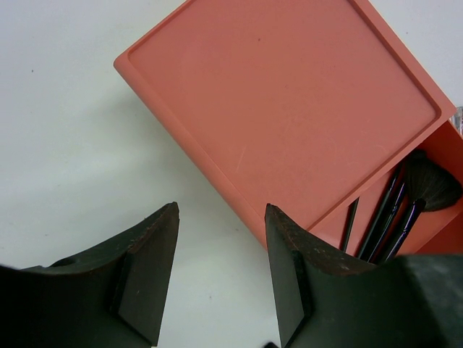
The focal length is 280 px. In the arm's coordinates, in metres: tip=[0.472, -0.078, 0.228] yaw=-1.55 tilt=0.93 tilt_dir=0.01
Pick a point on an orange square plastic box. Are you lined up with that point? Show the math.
Orange square plastic box: pixel (296, 101)
Going straight down, the gripper lands at: (223, 204)
Error right in the picture: about 0.057 m
Error up in the picture: about 0.079 m
Picture right, in the arm's axes = (cos(yaw), sin(yaw)) = (cos(-1.55), sin(-1.55)) = (0.021, -1.000)
Picture up, in the arm's axes = (-sin(yaw), cos(yaw)) = (1.000, 0.021)
Move = error right * picture right + error up * picture up = 0.057 * (0.021, -1.000) + 0.079 * (1.000, 0.021) = (0.080, -0.055) m
Target = tip + move = (0.472, -0.078) + (0.080, -0.055) = (0.552, -0.133) m
Distance to move = sqrt(0.080^2 + (-0.055)^2) = 0.097 m
Lined up (within 0.02 m)? 0.097 >= 0.02, so no
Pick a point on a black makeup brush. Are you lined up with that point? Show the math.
Black makeup brush: pixel (432, 188)
Going straight down, the gripper lands at: (223, 204)
Error right in the picture: about 0.209 m
Error up in the picture: about 0.011 m
Picture right, in the arm's axes = (cos(yaw), sin(yaw)) = (cos(-1.55), sin(-1.55)) = (0.021, -1.000)
Picture up, in the arm's axes = (-sin(yaw), cos(yaw)) = (1.000, 0.021)
Move = error right * picture right + error up * picture up = 0.209 * (0.021, -1.000) + 0.011 * (1.000, 0.021) = (0.015, -0.209) m
Target = tip + move = (0.472, -0.078) + (0.015, -0.209) = (0.487, -0.287) m
Distance to move = sqrt(0.015^2 + (-0.209)^2) = 0.210 m
Lined up (within 0.02 m)? 0.210 >= 0.02, so no
